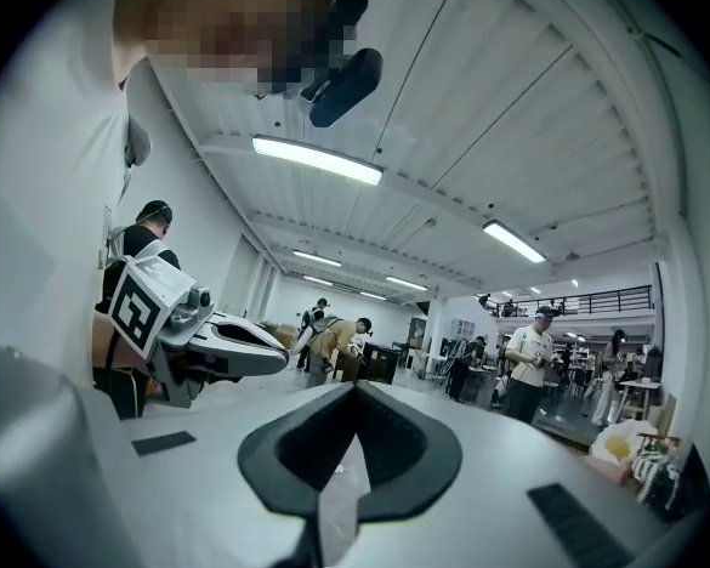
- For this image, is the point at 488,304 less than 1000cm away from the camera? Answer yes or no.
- yes
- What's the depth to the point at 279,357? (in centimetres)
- 17.4cm
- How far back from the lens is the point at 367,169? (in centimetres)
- 142.2cm
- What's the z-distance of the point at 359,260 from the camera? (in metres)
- 4.473m
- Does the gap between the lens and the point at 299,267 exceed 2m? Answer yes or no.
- yes
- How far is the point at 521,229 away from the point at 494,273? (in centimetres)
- 168.8cm
